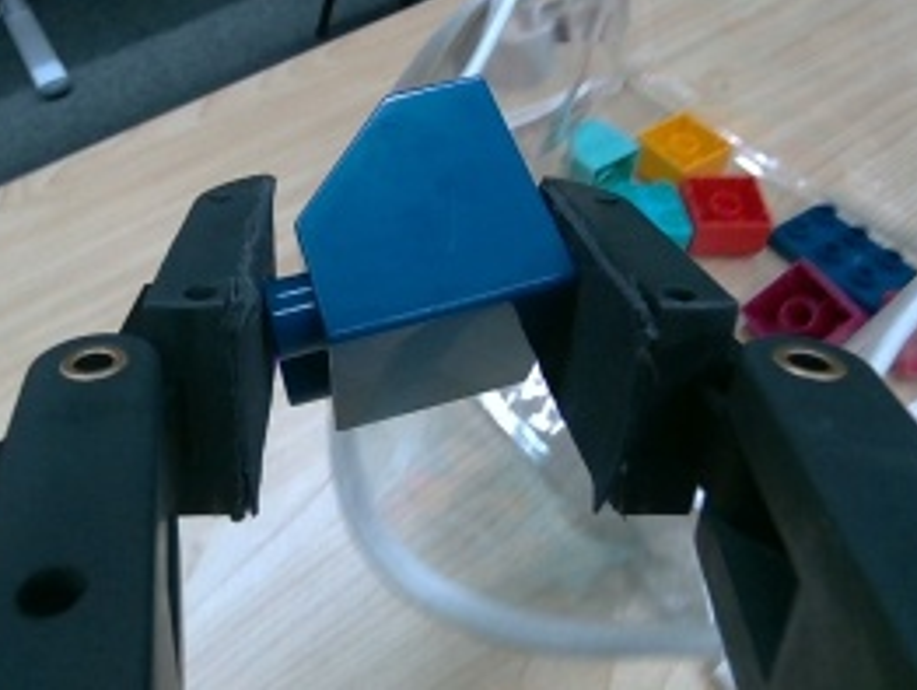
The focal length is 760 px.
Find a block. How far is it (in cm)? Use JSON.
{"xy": [722, 197], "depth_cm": 33.8}
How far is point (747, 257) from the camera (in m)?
0.337
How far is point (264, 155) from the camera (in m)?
0.414
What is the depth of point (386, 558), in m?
0.153
